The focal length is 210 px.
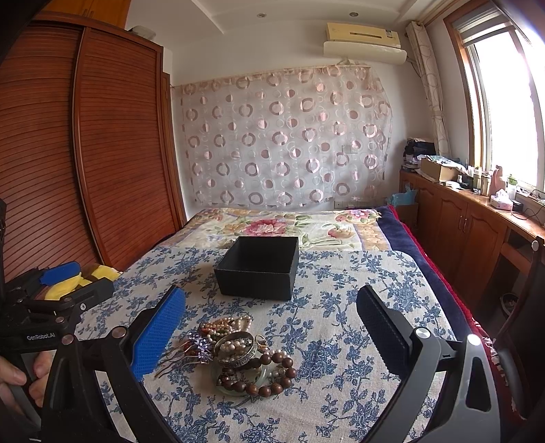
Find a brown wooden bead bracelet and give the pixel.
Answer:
(272, 372)

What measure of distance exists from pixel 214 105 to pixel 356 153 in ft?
5.244

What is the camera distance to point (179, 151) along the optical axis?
87.76 inches

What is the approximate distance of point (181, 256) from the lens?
1.648ft

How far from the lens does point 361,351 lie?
220 millimetres

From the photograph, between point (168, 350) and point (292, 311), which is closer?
point (168, 350)

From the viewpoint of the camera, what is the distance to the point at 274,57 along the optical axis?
175.5 centimetres

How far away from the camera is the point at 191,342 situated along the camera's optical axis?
251 mm

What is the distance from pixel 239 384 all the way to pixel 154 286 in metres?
0.305

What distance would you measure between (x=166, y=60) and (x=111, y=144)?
6.073 feet

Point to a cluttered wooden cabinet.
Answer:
(471, 217)

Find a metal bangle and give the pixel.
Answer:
(236, 346)

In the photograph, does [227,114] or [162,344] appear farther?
[227,114]

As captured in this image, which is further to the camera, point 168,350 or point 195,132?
point 195,132

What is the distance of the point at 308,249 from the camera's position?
1.060m

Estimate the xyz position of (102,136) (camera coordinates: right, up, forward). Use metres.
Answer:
(-0.848, 0.435, 0.740)

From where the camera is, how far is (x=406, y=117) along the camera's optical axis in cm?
173.9

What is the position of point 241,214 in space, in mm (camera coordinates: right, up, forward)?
(-229, 51, 1577)

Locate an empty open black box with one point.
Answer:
(260, 267)

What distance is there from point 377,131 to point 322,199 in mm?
955

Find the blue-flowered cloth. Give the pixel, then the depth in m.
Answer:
[341, 341], 0.241 m

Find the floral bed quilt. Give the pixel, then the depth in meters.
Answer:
[289,227], 1.328 meters

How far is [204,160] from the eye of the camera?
87.97 inches
